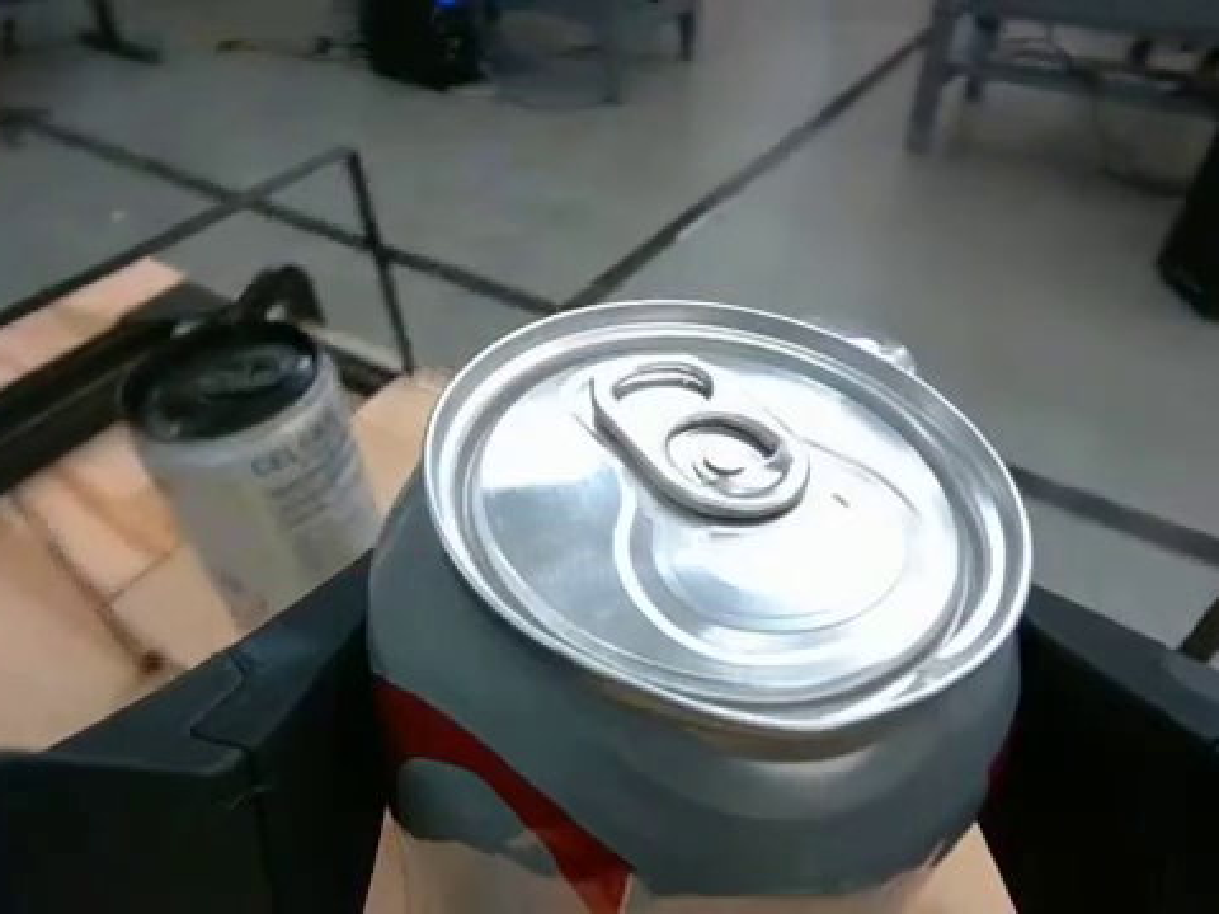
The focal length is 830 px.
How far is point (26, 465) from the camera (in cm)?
49.1
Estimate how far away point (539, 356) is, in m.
0.089
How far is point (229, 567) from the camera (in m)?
0.235
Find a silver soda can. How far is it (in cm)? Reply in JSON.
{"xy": [707, 613], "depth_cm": 6.8}
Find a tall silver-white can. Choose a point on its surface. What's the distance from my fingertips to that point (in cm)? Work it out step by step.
Where the fingertips would meet: at (693, 592), depth ≈ 10.9 cm
Tall silver-white can: at (257, 470), depth ≈ 21.6 cm
Forward = object depth - fingertip depth = 21.6 - 10.9 = 10.7 cm
Right of the fingertips ≈ -10.4 cm
Down from the fingertips ≈ -1.3 cm
Straight-line distance = √(forward² + right² + down²) = √(10.7² + (-10.4)² + (-1.3)²) = 15.0 cm
